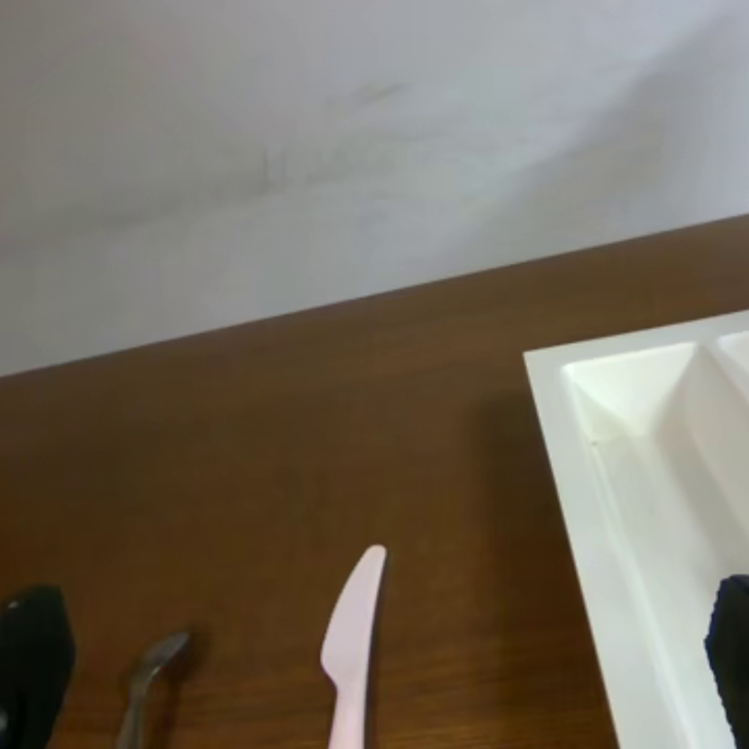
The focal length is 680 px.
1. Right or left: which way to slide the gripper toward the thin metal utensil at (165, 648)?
left
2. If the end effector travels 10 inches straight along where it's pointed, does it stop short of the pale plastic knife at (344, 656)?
no
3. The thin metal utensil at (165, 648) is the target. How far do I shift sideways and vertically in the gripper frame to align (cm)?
10.6 centimetres left / 17.8 centimetres down
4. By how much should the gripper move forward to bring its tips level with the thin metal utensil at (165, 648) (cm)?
around 15.3 centimetres
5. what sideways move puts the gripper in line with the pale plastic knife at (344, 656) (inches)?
0.9 inches left
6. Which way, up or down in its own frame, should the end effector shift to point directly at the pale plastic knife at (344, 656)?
down
